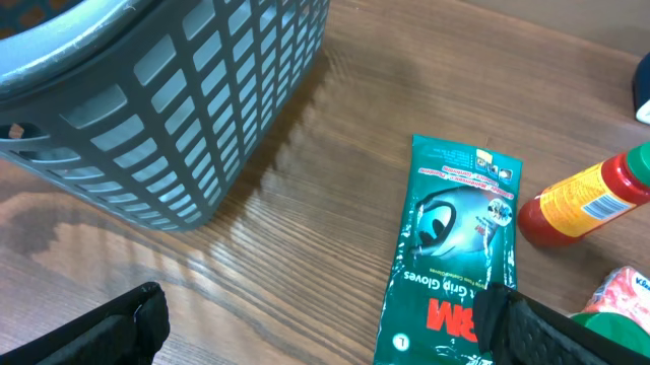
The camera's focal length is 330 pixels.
One statement says the grey plastic basket at <143, 118> is right of the image centre; another says it is left. Which should be accepted, the first or the second? Answer: the second
A horizontal scan of the image sees the teal packet at <454, 252> before the green cap at <610, 324>. At which edge, right or left, does the scan finish? Answer: right
Does a tool sliding straight from the green cap at <610, 324> to the teal packet at <454, 252> move toward the image's right edge? Answer: no
Measuring sideways from the grey plastic basket at <143, 118>, which edge of the frame, right or left, could a ruler reach only in the longest distance? Answer: right
